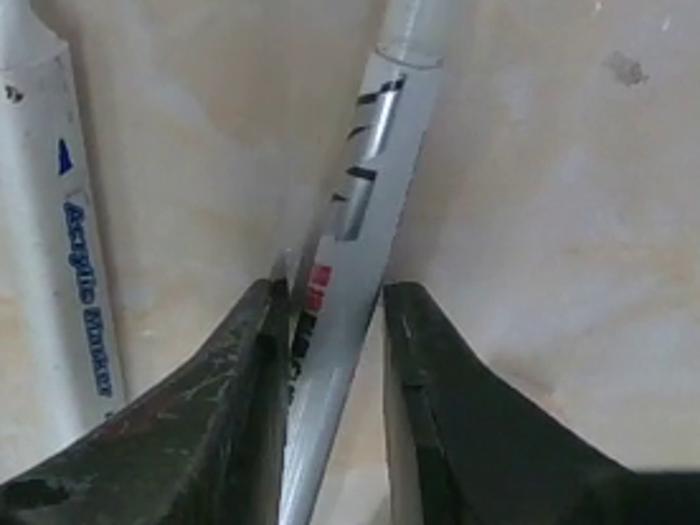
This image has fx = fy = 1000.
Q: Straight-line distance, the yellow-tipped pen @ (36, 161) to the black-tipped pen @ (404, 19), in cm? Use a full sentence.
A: In the real scene, the yellow-tipped pen @ (36, 161) and the black-tipped pen @ (404, 19) are separated by 5.1 centimeters, point to point.
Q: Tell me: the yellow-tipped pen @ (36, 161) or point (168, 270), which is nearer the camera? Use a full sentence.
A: Measured from the camera, the closer of the yellow-tipped pen @ (36, 161) and point (168, 270) is the yellow-tipped pen @ (36, 161).
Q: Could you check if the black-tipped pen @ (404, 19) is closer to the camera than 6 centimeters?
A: No.
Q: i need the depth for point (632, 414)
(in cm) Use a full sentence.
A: The z-distance from the camera to point (632, 414) is 17.5 centimeters.
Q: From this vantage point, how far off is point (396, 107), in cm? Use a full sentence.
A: Along the camera's viewing axis, point (396, 107) is 13.4 centimeters out.
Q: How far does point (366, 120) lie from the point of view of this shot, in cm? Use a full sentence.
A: The distance from the camera to point (366, 120) is 13.6 centimeters.
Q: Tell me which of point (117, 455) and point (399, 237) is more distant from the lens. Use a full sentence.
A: Seen from the camera, of point (117, 455) and point (399, 237) the further one is point (399, 237).
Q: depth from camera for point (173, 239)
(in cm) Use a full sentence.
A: From where the picture was taken, point (173, 239) is about 14.5 centimeters away.
